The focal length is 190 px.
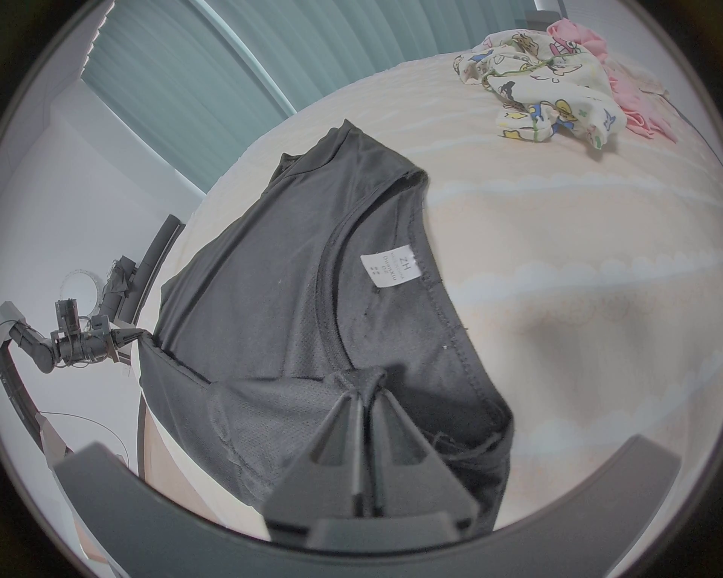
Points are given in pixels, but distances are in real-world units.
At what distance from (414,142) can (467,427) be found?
241 mm

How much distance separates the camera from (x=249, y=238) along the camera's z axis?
23.3cm

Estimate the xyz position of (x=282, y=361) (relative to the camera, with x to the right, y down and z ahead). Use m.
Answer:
(-0.053, 0.049, 0.123)

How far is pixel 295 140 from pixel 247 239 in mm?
373

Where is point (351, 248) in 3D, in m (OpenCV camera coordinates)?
(-0.007, -0.028, 0.133)

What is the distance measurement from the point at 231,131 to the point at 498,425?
2191 mm

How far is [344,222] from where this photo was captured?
0.143m

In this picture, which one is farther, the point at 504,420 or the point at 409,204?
the point at 409,204

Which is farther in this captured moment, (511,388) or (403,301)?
(403,301)

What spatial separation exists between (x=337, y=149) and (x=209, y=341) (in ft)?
0.898

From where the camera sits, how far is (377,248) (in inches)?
4.89

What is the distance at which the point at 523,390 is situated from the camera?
65mm

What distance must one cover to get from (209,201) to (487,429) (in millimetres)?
1076

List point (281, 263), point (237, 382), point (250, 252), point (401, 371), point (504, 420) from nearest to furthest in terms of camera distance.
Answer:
point (504, 420), point (401, 371), point (237, 382), point (281, 263), point (250, 252)

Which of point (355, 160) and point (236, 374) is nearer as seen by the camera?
point (236, 374)

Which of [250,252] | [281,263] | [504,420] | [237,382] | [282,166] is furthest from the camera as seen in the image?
[282,166]

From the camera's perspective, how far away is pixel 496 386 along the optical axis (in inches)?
2.81

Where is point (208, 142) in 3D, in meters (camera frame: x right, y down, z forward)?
(-1.464, -1.407, 1.270)

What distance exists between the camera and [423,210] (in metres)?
0.129

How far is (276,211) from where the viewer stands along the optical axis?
0.223 m

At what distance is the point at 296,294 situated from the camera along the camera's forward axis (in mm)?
140

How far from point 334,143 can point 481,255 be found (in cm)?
22.6

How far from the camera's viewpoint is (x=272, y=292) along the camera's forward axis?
15.9cm
